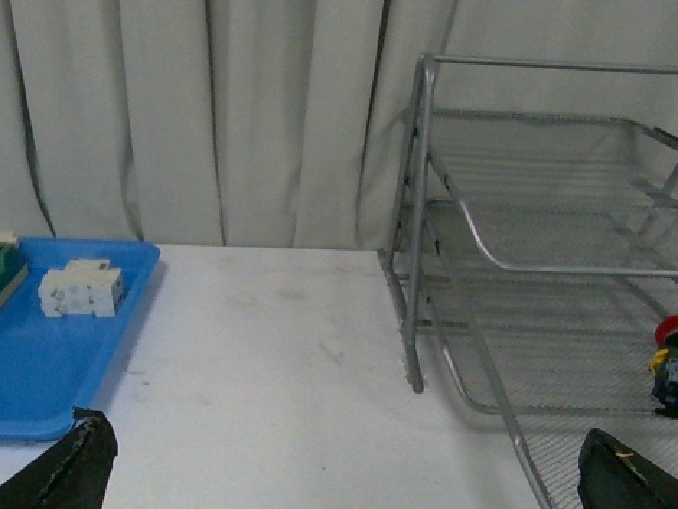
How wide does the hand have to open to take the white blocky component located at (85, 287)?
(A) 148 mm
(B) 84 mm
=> B
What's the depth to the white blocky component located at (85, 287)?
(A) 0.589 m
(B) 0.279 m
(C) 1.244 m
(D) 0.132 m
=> A
